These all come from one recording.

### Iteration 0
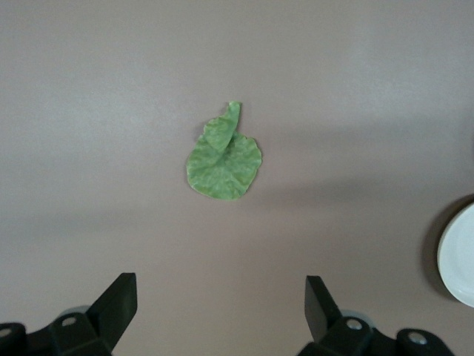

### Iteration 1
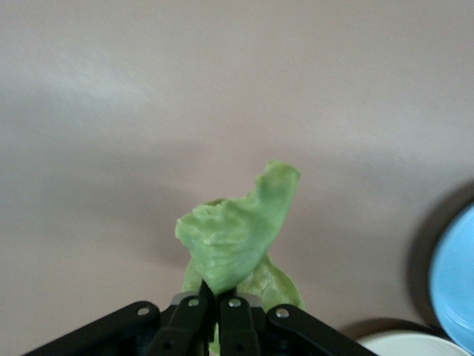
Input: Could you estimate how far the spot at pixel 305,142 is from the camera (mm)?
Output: 276
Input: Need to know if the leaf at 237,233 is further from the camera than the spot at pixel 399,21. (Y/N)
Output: N.
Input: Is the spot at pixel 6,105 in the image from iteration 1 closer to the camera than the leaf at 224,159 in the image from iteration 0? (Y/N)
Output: Y.
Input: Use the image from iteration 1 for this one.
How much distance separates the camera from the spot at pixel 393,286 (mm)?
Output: 303
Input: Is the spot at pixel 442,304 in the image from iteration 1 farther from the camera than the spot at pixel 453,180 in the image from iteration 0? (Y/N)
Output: N.
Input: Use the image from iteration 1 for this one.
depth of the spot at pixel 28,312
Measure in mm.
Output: 309
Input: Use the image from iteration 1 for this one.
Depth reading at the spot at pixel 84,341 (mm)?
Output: 96
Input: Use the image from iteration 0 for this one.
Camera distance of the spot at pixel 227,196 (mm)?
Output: 440
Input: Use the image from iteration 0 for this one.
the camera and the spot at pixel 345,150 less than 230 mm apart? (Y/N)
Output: N.
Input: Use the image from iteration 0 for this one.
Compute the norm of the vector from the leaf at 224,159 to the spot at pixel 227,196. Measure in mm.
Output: 56
